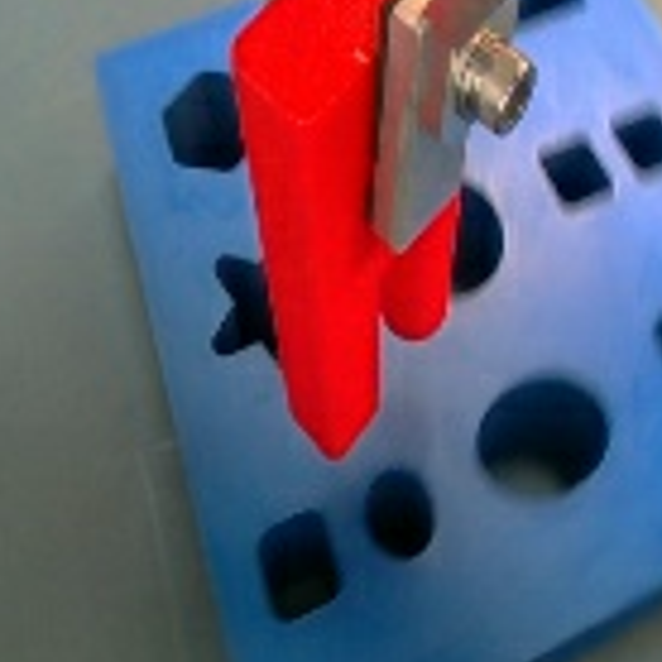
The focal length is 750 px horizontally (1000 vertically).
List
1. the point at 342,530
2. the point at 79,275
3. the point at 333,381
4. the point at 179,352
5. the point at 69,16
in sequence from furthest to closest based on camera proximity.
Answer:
the point at 69,16, the point at 79,275, the point at 179,352, the point at 342,530, the point at 333,381

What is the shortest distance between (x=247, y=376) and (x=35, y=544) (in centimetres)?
10.0

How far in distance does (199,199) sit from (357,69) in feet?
0.564

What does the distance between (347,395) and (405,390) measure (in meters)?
0.072

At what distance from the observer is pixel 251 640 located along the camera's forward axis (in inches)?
8.60

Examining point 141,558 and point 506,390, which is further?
point 141,558

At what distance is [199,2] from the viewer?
394 millimetres

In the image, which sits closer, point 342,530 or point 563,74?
point 342,530

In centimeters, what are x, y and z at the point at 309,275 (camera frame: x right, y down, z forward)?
(-0.4, -0.8, 14.3)

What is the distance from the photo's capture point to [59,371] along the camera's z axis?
0.308 m

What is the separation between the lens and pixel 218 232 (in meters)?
0.275

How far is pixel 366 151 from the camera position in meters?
0.130

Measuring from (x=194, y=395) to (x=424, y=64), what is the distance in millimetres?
157

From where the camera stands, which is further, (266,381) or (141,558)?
(141,558)

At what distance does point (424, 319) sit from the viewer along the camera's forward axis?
0.195m

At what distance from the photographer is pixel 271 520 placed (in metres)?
0.232

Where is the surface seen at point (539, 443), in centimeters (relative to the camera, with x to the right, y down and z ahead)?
(7.8, 3.1, 28.3)

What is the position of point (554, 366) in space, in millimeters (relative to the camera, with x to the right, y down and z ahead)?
(74, 9, 253)

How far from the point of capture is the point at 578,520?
0.232m

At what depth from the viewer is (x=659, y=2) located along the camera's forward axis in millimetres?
394

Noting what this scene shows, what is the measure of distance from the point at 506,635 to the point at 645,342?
92 millimetres

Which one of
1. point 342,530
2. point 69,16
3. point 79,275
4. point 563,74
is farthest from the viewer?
point 69,16

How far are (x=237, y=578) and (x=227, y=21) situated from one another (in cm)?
18.1
